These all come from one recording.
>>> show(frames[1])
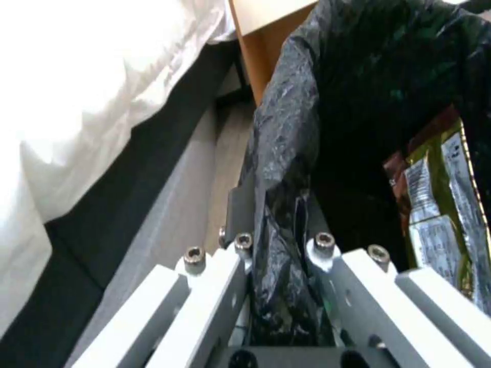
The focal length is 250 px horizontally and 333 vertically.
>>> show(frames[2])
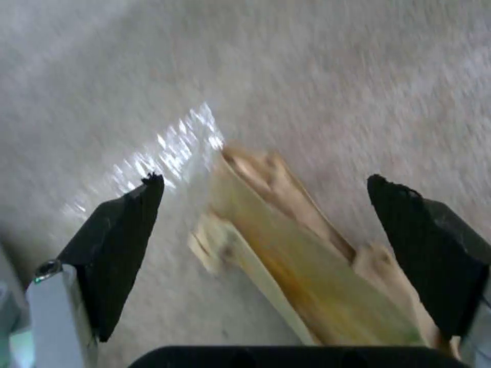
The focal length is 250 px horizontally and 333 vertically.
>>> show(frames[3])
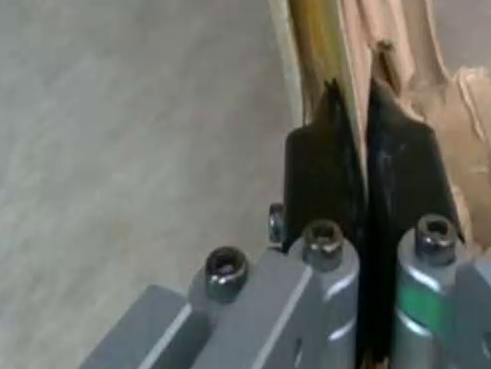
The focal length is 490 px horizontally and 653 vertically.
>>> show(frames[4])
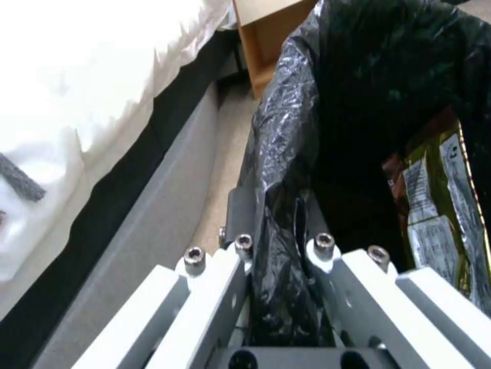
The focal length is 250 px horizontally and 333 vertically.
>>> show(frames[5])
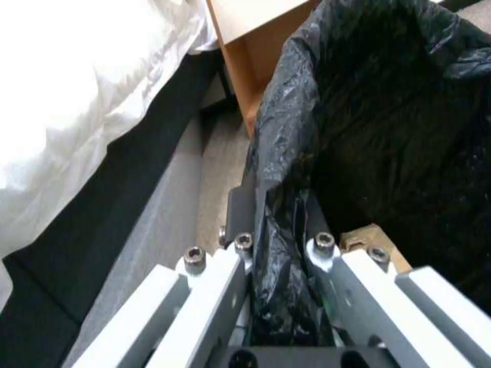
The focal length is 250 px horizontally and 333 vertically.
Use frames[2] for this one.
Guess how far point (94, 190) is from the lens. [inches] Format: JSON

{"estimate_in": 8.2}

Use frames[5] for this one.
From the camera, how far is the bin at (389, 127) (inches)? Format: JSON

{"estimate_in": 7.6}

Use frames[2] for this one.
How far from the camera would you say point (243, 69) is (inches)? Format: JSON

{"estimate_in": 8.1}

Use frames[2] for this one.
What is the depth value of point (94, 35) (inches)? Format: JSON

{"estimate_in": 9.5}

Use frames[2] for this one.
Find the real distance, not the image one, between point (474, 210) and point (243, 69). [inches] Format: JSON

{"estimate_in": 7.0}

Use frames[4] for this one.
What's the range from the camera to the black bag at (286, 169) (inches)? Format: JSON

{"estimate_in": 3.9}

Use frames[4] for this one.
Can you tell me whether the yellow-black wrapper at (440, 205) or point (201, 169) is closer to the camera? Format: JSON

{"estimate": "yellow-black wrapper at (440, 205)"}

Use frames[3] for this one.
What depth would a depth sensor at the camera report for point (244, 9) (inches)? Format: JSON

{"estimate_in": 9.4}

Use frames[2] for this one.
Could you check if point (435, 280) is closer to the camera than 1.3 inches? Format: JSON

{"estimate": false}

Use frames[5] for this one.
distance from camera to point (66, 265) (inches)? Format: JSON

{"estimate_in": 13.2}

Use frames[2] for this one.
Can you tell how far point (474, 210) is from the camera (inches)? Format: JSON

{"estimate_in": 6.3}

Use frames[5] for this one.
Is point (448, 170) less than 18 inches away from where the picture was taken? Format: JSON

{"estimate": true}

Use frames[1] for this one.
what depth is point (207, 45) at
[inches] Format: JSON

{"estimate_in": 30.6}

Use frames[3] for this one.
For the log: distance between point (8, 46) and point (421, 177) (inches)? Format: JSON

{"estimate_in": 9.4}

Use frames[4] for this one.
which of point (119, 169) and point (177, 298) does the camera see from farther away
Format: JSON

{"estimate": "point (119, 169)"}

